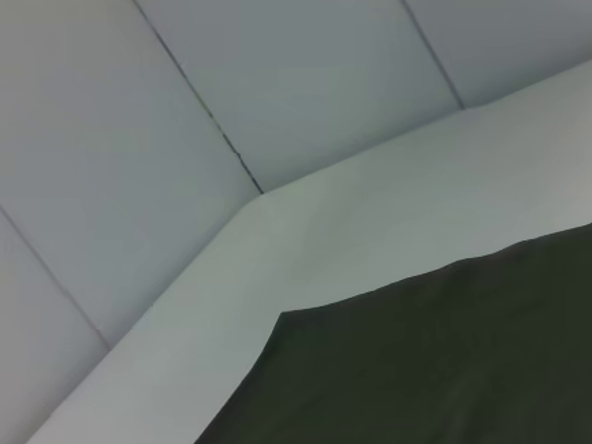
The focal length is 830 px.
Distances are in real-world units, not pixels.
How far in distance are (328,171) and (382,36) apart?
214mm

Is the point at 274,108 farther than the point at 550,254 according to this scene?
Yes

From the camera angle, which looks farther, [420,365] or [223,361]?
[223,361]

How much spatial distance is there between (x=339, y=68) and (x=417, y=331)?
57.2 cm

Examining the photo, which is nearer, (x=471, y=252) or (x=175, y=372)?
(x=471, y=252)

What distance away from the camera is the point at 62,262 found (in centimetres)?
103.4

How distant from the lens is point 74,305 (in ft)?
3.402

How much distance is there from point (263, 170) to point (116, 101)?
254mm

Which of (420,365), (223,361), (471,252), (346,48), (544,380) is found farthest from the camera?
(346,48)

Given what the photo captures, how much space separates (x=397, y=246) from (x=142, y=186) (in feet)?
1.610

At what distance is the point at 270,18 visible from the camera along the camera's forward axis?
3.666 feet

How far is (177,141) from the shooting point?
121.6cm

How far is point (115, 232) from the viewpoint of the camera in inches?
43.53

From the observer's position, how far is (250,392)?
68.0cm

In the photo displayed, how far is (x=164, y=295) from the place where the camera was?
1.111 metres

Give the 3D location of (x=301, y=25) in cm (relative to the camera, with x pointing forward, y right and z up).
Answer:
(110.1, 0.7, 26.1)

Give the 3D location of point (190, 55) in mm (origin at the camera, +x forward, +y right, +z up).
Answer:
(1216, -155, 246)

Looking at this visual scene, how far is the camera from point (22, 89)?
103.7 cm

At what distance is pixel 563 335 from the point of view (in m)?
0.503

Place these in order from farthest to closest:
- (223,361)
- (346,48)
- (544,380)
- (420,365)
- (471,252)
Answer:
(346,48), (223,361), (471,252), (420,365), (544,380)

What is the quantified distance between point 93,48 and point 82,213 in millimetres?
239

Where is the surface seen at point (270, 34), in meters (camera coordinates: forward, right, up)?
(1.133, -0.036, 0.256)

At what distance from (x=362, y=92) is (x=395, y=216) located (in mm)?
307
